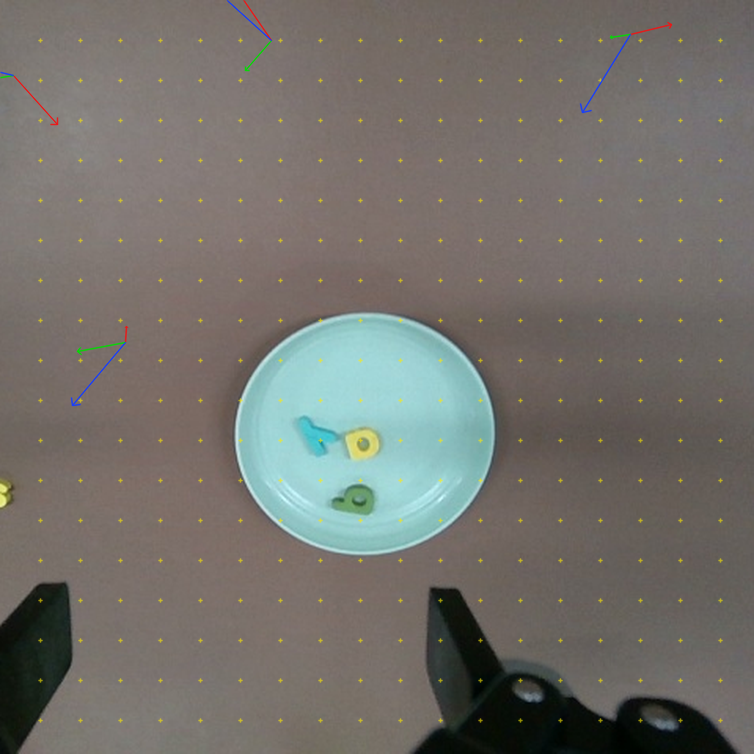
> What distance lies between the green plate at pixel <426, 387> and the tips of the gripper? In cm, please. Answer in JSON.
{"answer_cm": 33.5}
